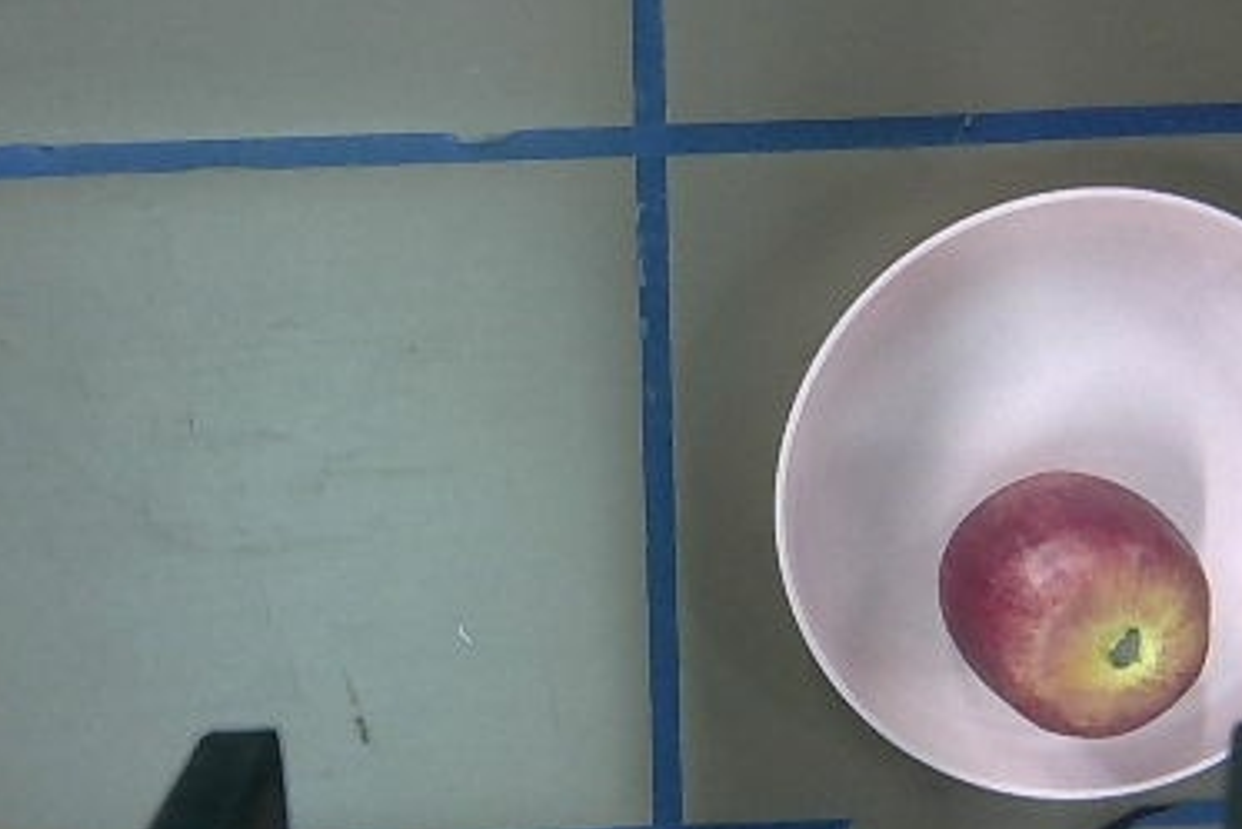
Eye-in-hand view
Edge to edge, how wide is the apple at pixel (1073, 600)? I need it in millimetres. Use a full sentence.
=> The physical width of the apple at pixel (1073, 600) comes out to 79 mm.
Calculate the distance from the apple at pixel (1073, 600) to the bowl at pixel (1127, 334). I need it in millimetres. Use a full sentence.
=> The segment joining the apple at pixel (1073, 600) and the bowl at pixel (1127, 334) has a length of 102 mm.
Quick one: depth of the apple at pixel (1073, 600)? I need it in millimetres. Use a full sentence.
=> The apple at pixel (1073, 600) is at a depth of 446 mm.
